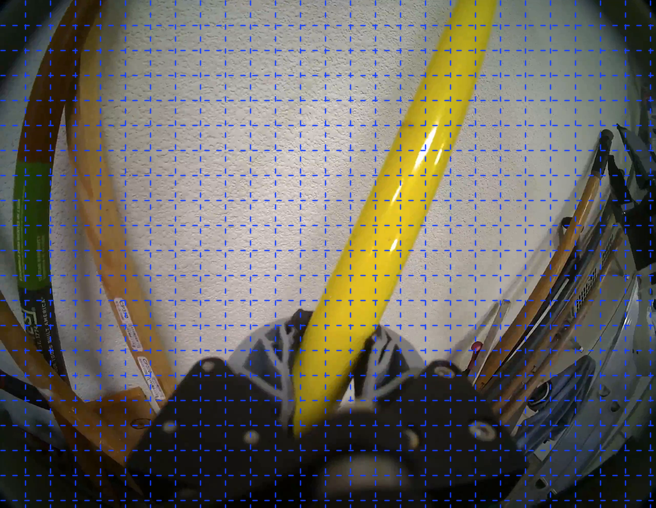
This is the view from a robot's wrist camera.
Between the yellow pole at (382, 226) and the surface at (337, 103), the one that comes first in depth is the yellow pole at (382, 226).
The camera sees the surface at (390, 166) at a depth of 11.1 cm.
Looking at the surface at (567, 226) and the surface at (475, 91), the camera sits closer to the surface at (475, 91).
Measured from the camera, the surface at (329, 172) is 27.0 cm away.
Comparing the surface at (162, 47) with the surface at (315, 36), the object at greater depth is the surface at (315, 36).
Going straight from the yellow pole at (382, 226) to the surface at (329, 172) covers 18.2 cm.
